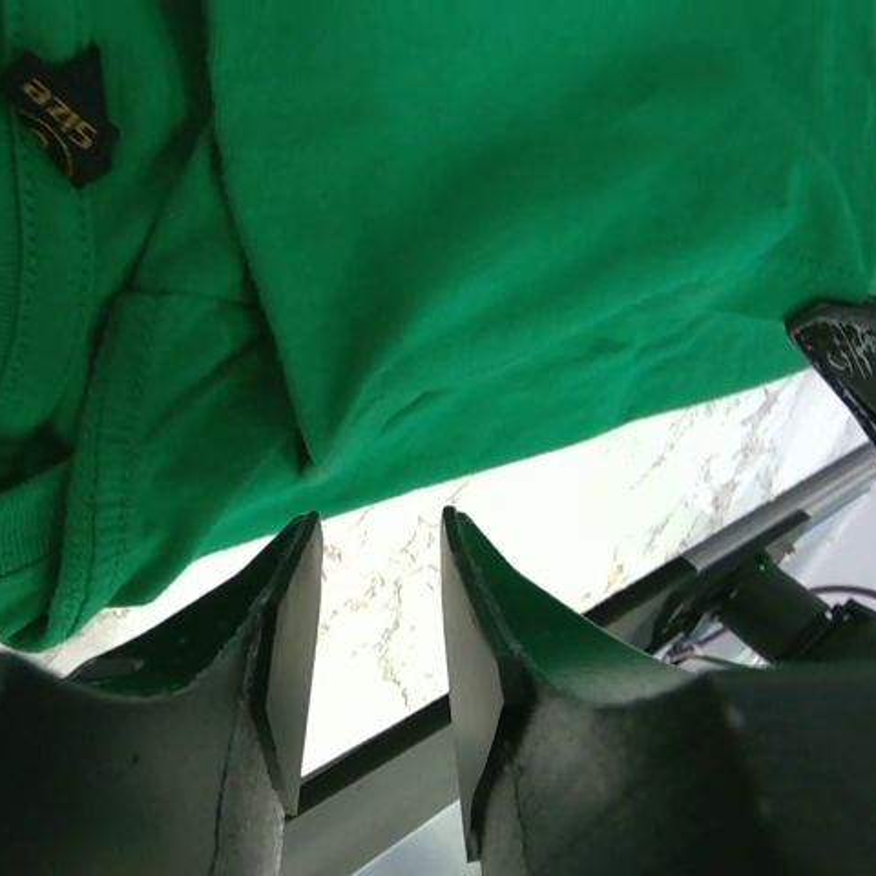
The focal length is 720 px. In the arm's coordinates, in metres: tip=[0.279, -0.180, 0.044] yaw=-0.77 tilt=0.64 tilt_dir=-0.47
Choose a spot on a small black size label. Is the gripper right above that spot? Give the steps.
Small black size label: at (61, 114)
Spot straight below the gripper: (311, 462)
Gap right in the image ≈ -0.033 m
Gap up in the image ≈ 0.082 m
Image right, in the arm's axes = (cos(yaw), sin(yaw)) = (cos(-0.77), sin(-0.77)) = (0.718, -0.696)
Image up, in the arm's axes = (-sin(yaw), cos(yaw)) = (0.696, 0.718)
Move = gap right × image right + gap up × image up = -0.033 × (0.718, -0.696) + 0.082 × (0.696, 0.718) = (0.033, 0.082) m
Target = tip + move = (0.279, -0.180) + (0.033, 0.082) = (0.312, -0.098) m
Distance to move = √(0.033² + 0.082²) = 0.088 m
Lined up (within 0.02 m)? 0.088 ≥ 0.02, so no
